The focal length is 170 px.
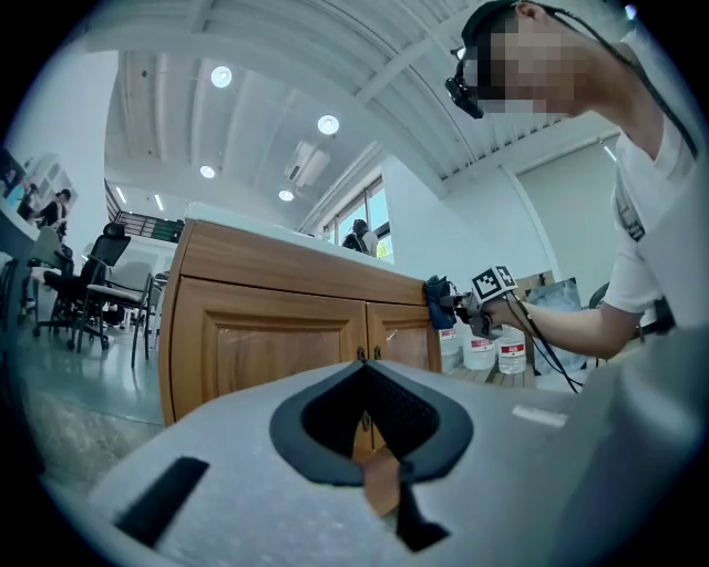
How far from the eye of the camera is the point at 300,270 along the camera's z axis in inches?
9.26

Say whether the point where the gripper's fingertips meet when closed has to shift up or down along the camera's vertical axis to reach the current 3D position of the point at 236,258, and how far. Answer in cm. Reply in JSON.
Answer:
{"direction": "up", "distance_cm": 8.1}

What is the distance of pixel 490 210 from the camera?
193.3 centimetres

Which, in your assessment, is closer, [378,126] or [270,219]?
[378,126]

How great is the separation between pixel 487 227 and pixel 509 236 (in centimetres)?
32.4

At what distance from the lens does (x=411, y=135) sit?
5.657ft

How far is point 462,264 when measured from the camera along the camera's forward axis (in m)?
2.213

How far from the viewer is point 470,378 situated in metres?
0.970

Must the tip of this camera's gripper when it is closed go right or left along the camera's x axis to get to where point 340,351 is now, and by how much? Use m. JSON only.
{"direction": "left", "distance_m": 0.037}

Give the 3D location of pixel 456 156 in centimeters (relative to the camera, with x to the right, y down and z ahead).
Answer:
(147.7, -187.7, 196.5)

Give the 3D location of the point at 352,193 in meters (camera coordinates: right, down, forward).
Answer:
(-0.194, -2.783, 4.948)

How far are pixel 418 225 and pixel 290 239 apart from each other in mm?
3058

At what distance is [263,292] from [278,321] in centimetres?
4.2

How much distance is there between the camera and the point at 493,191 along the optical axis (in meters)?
1.890

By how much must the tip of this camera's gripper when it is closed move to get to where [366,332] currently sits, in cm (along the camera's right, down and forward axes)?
(0.5, 3.9, 17.8)

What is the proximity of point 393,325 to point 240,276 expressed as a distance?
0.285 meters

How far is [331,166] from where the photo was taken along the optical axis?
489.8 cm

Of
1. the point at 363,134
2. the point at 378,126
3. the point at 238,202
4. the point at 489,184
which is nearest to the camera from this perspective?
the point at 378,126

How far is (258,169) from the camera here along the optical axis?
4893mm

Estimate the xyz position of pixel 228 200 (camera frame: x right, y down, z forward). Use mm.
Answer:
(-4880, -3001, 4993)

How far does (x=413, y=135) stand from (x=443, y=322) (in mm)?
2443

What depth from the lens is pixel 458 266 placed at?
7.418ft

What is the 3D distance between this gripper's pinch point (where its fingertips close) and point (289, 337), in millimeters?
142

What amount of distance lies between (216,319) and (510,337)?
69.22 inches

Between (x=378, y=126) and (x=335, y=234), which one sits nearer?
(x=378, y=126)

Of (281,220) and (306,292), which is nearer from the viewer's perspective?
(306,292)

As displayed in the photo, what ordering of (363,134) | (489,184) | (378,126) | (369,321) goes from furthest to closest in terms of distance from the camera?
(363,134) → (489,184) → (378,126) → (369,321)
